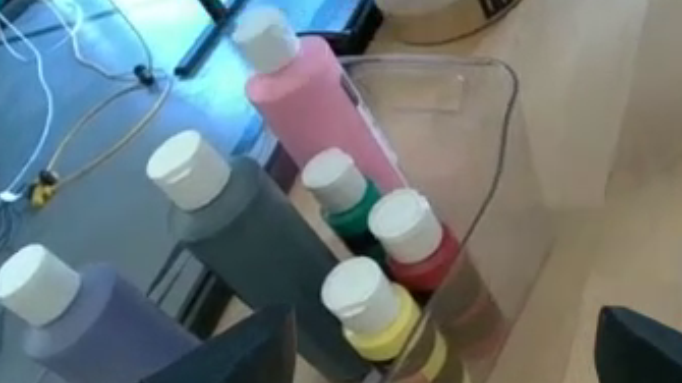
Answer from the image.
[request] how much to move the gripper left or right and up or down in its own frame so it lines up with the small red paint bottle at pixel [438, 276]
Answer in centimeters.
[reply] right: 1 centimeter, down: 7 centimeters
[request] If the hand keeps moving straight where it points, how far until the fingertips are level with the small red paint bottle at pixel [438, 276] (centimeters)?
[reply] roughly 17 centimeters
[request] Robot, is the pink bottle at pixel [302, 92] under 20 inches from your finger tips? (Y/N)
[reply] Y
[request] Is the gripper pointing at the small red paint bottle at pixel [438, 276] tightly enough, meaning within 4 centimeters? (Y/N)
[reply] N
